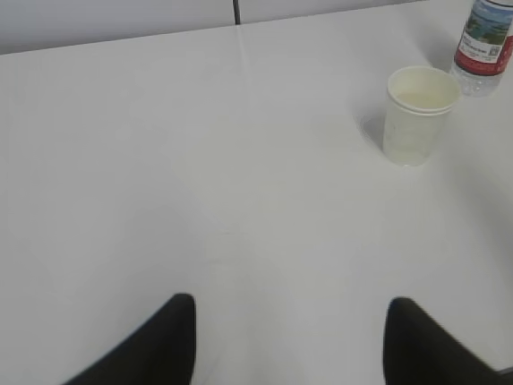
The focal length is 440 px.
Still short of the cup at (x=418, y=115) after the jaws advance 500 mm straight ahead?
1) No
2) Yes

1

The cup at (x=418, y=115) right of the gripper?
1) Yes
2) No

1

